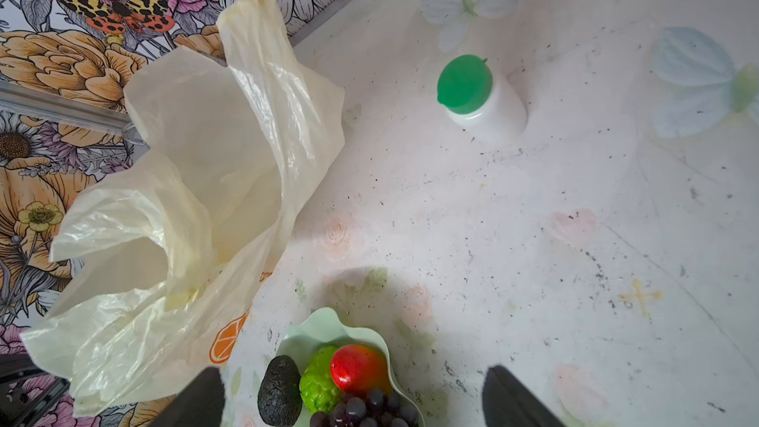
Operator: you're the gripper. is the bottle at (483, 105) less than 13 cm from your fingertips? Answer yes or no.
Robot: No
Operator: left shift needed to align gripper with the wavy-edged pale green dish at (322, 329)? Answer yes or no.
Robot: Yes
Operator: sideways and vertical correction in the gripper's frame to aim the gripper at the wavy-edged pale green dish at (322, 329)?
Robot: Left by 3.5 cm, down by 22.5 cm
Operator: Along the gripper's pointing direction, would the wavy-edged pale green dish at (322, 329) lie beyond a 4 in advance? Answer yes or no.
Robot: Yes
